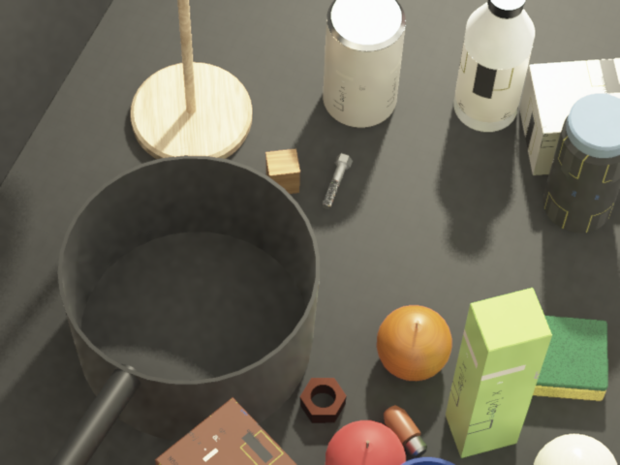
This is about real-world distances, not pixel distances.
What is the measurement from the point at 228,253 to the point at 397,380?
18.1 cm

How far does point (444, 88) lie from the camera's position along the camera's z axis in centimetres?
149.2

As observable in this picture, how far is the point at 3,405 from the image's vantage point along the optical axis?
132.8cm

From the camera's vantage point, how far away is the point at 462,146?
4.793ft

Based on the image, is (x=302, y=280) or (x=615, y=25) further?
(x=615, y=25)

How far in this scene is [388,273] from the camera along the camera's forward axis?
139.5 cm

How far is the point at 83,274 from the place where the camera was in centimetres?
134.1

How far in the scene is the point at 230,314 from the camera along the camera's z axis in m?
1.369

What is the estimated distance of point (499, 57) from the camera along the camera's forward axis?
1374 millimetres

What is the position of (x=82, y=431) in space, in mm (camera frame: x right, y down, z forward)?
(-162, 142, 1182)

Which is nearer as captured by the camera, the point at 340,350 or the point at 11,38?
the point at 340,350

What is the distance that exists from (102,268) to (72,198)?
84 mm

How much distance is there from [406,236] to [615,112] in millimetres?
211

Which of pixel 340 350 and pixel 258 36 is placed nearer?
pixel 340 350

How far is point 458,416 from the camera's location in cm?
128.5

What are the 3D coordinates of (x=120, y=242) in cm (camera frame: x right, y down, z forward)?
(-15.7, 0.8, 137.5)

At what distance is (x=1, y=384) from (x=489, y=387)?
40.3 centimetres
